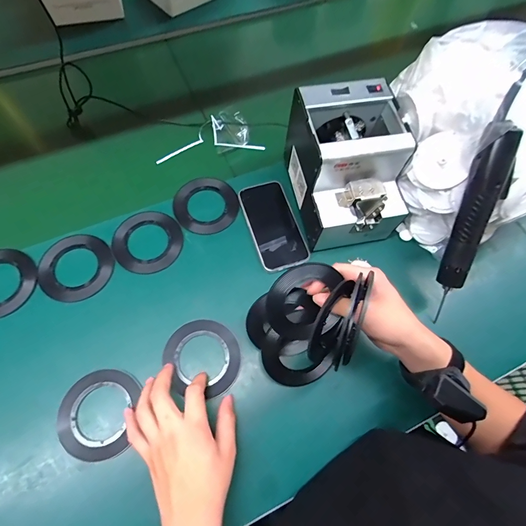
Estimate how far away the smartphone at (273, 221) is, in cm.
49.8
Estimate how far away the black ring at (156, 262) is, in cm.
48.6
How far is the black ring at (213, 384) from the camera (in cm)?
42.5
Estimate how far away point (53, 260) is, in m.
0.46
